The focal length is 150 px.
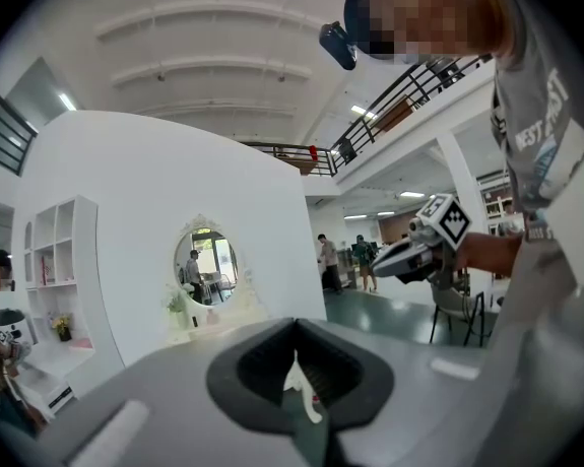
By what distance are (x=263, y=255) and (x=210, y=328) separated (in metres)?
0.668

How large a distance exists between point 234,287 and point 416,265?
1135 millimetres

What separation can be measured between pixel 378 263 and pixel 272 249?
1.032 metres

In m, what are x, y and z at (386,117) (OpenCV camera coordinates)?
(1.855, -2.323, 2.368)

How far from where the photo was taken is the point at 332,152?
3.930 meters

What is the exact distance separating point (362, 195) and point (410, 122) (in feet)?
7.624

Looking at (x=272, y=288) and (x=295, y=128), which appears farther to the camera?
(x=295, y=128)

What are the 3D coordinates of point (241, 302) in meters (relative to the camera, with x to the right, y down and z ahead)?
(-0.380, 0.511, 1.045)

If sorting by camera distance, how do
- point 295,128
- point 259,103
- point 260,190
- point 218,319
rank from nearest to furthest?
1. point 218,319
2. point 260,190
3. point 259,103
4. point 295,128

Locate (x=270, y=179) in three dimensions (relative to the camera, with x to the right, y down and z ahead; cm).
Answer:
(-19.3, -49.9, 136.0)

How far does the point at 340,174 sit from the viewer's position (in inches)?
138.46

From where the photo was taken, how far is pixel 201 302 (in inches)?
38.40

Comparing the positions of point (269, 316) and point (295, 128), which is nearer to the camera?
point (269, 316)

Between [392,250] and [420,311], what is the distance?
279.6cm

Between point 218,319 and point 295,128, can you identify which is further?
point 295,128

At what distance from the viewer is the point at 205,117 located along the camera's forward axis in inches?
155.60

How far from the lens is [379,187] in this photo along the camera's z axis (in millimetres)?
3708

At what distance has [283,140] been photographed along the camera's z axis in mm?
5354

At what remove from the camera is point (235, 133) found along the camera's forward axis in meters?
4.812

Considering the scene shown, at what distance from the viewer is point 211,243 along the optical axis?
42.72 inches

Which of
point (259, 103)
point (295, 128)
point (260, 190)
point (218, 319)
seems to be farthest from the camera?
point (295, 128)

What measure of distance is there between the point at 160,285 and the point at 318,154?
13.714 feet

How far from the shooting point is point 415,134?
5.940 feet
